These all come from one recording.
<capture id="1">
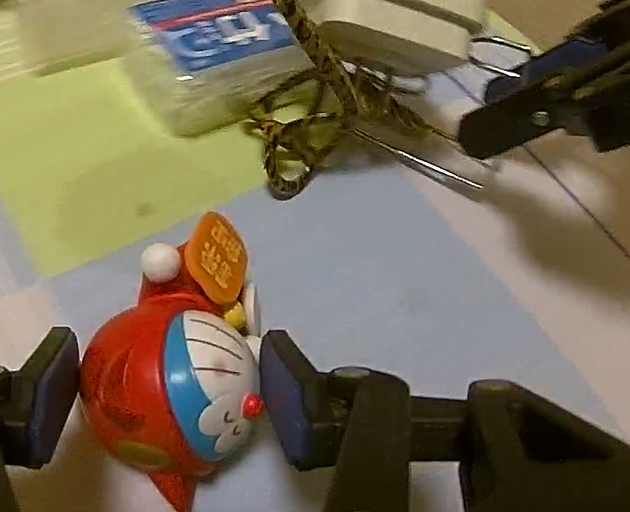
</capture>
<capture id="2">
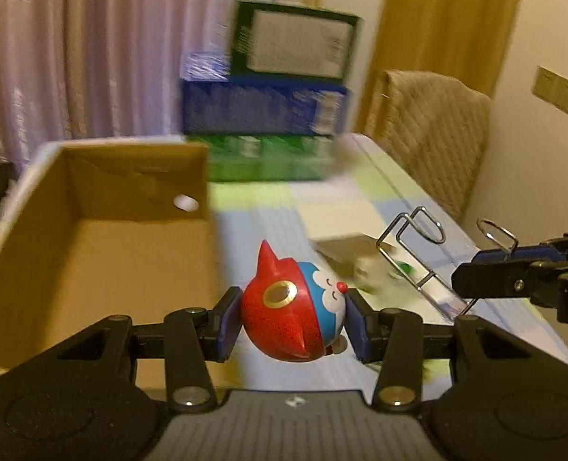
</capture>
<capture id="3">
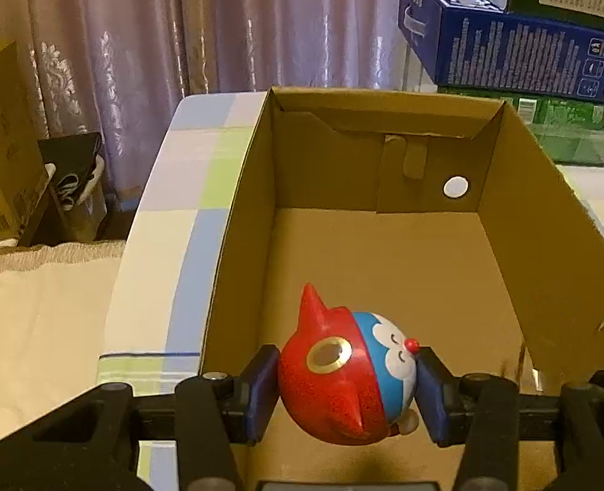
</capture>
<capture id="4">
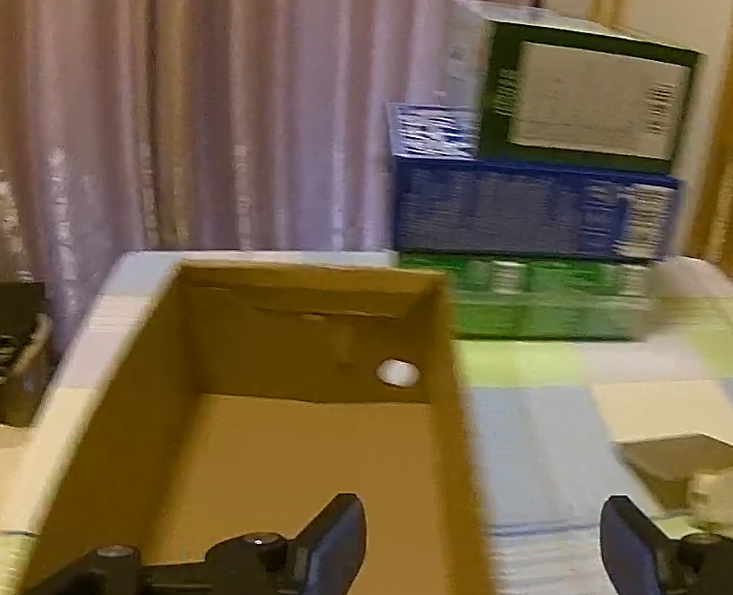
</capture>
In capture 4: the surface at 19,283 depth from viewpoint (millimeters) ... 1647
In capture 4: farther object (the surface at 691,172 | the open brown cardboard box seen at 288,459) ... surface at 691,172
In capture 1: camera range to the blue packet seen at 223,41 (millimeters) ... 239
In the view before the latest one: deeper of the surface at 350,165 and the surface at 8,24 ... surface at 8,24
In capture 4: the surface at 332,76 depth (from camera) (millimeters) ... 1503
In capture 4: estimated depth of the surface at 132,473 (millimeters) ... 403
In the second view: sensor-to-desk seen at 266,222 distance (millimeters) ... 543
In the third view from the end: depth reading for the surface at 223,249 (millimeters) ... 484
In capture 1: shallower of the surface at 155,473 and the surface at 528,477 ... surface at 528,477
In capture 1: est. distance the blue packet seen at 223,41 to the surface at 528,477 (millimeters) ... 206
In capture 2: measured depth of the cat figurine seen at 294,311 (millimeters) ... 125
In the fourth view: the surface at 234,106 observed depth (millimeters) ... 1499
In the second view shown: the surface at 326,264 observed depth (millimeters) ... 489
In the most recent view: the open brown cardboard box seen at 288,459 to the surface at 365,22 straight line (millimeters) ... 1202
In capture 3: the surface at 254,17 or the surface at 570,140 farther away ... surface at 254,17
